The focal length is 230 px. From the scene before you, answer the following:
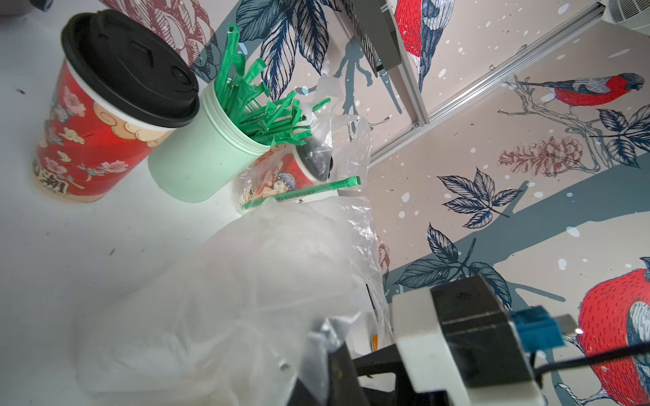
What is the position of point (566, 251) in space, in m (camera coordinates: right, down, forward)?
(0.574, 0.117, 0.538)

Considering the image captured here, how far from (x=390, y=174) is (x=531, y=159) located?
410mm

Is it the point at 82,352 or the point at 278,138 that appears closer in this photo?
the point at 82,352

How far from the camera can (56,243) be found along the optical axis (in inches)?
8.68

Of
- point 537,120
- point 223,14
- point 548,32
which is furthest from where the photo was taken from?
point 548,32

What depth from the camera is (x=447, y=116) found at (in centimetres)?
83.6

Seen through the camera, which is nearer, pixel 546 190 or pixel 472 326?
pixel 472 326

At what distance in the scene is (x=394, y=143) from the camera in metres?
0.911

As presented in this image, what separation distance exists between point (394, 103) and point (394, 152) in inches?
7.37

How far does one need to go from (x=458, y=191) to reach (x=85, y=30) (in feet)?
2.700

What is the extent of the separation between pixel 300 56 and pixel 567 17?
0.820 metres

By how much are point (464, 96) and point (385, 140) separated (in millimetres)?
299

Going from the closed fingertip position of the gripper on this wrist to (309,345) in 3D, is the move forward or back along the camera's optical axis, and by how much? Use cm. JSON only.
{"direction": "back", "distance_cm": 1.9}

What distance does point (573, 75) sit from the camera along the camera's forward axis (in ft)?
2.131

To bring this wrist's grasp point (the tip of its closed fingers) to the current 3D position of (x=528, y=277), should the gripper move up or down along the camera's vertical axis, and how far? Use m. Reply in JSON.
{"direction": "down", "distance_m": 0.132}

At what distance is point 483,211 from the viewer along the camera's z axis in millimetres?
664

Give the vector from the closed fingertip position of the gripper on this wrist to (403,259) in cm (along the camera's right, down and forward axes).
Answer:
(26.9, 14.2, 67.2)

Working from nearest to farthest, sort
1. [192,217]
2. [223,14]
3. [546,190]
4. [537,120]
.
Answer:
[192,217] < [223,14] < [546,190] < [537,120]

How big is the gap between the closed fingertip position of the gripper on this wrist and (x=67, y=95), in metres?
0.227

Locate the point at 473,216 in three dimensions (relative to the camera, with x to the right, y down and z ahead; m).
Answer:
(0.445, 0.050, 0.675)

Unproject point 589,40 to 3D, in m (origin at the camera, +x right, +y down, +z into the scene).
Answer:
(0.773, -0.430, 0.660)

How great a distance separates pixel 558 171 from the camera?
591 mm

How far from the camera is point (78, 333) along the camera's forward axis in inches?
8.13

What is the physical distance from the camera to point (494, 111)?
748 mm

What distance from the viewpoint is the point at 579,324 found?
0.495 meters

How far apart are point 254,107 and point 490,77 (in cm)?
82.4
